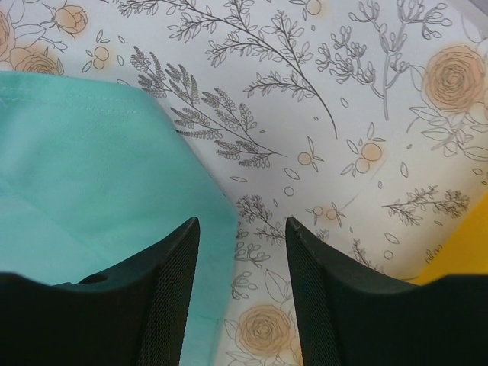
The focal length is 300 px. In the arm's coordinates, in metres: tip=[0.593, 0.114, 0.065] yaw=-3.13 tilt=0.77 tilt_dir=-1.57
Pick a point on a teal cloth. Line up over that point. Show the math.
Teal cloth: pixel (101, 178)
Spot straight below the gripper: (242, 208)
Error right in the picture ≈ -0.086 m
Error up in the picture ≈ 0.020 m
Picture right, in the arm's axes = (cos(yaw), sin(yaw)) = (cos(-3.13), sin(-3.13)) = (-1.000, -0.012)
Picture up, in the arm's axes = (-sin(yaw), cos(yaw)) = (0.012, -1.000)
Move = error right × picture right + error up × picture up = -0.086 × (-1.000, -0.012) + 0.020 × (0.012, -1.000) = (0.086, -0.019) m
Target = tip + move = (0.593, 0.114) + (0.086, -0.019) = (0.679, 0.095) m
Distance to move = √(0.086² + (-0.019)²) = 0.088 m
Lined up to begin with (within 0.02 m)? 0.088 ≥ 0.02, so no
